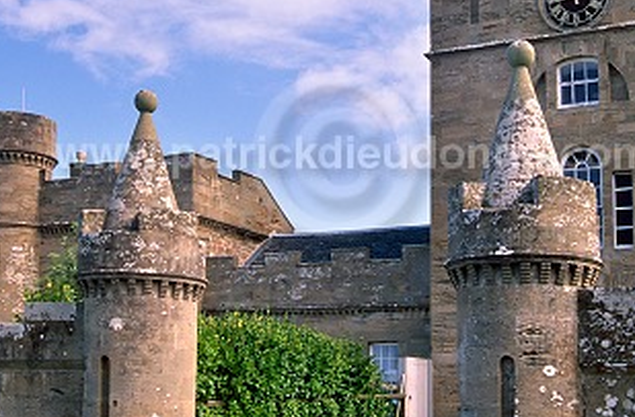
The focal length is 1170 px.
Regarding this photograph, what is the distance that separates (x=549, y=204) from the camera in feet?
50.9

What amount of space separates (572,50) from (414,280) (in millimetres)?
8763

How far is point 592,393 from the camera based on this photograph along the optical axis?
15.5m

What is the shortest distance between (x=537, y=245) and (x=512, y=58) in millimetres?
2919

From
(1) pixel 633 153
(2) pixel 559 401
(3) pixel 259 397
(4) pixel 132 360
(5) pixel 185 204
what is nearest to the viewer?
(2) pixel 559 401

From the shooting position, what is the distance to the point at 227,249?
44753mm

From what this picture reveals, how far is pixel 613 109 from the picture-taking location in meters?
34.1

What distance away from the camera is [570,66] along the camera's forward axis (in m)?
35.1

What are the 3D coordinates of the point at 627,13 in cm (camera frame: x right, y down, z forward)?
(919, -578, 3411)

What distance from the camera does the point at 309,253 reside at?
43.5m

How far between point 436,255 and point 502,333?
66.7 ft

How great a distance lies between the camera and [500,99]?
35.9 metres

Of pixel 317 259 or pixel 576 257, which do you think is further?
pixel 317 259

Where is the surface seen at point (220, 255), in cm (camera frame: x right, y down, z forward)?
(-351, 171, 4279)

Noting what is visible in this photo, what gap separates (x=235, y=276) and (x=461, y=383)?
24528 millimetres

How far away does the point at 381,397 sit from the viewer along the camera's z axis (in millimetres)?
33250

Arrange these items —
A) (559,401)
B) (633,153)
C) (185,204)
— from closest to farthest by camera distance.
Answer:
(559,401) → (633,153) → (185,204)

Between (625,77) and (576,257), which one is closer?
(576,257)

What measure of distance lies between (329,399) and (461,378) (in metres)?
14.8

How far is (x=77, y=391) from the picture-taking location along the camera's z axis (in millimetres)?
19292

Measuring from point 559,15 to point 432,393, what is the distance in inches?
474

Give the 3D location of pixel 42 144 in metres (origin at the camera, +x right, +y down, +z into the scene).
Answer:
(-10.61, -2.47, 45.36)

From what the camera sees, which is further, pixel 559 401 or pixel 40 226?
pixel 40 226
